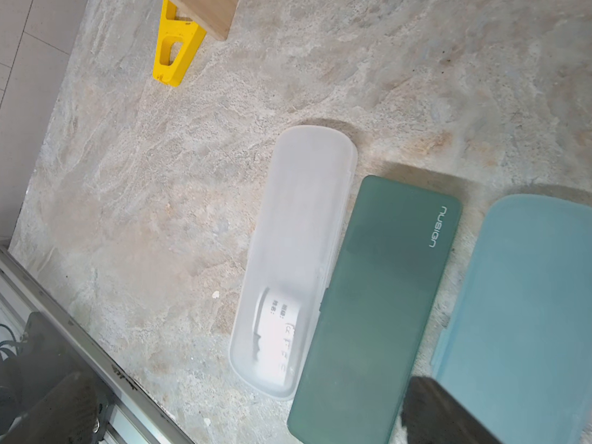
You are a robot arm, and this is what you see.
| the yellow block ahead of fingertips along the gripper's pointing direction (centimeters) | 41.2 |
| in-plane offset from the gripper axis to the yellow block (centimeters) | left by 9.6, up by 4.2 |
